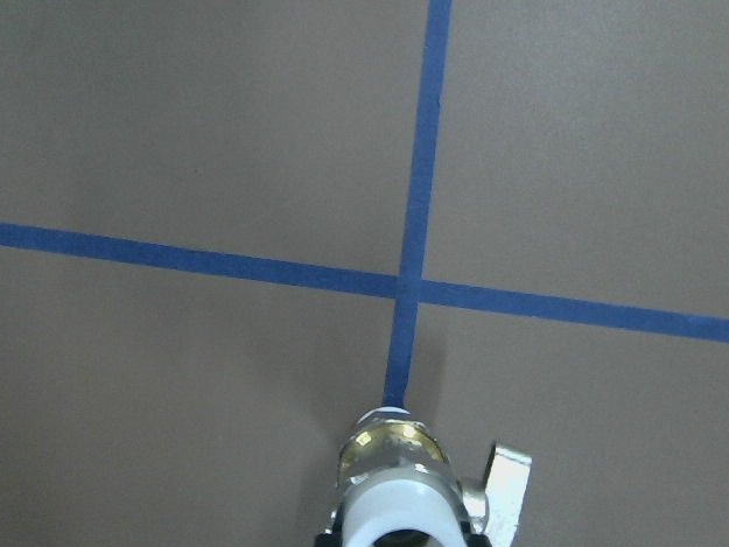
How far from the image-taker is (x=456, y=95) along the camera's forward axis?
240 millimetres

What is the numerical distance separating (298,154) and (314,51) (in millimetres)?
46

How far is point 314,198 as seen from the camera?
0.782ft

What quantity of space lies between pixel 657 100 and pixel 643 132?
0.61 inches

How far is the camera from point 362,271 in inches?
9.35

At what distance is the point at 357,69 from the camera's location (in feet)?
0.788

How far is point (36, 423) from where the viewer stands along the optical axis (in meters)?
0.235

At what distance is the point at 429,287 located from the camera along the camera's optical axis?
237 mm

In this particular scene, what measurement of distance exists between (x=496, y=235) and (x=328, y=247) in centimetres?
7.4

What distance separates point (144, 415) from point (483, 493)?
148 mm

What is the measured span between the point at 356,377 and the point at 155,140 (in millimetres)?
137

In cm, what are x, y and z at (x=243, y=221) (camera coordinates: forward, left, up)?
(23.8, 5.3, 2.3)

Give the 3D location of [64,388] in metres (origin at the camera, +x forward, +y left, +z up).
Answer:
(0.236, 0.131, -0.050)

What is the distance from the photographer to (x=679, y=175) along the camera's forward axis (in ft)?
0.783

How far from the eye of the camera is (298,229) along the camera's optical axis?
23.8 cm

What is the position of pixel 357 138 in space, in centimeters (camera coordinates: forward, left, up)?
(23.9, 0.3, 6.0)

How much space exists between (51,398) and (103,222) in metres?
0.080

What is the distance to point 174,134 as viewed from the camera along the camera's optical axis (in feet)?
0.785
